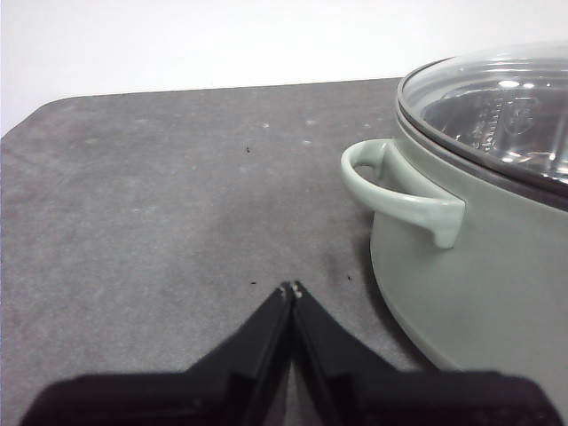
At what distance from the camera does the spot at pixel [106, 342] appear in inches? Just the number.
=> 10.2
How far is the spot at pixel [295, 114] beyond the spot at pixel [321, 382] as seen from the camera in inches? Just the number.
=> 20.7
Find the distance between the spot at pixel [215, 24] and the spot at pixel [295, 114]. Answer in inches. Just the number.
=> 8.7
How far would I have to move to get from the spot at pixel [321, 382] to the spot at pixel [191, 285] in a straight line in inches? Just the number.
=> 9.4
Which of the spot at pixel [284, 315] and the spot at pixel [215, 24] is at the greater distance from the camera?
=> spot at pixel [215, 24]
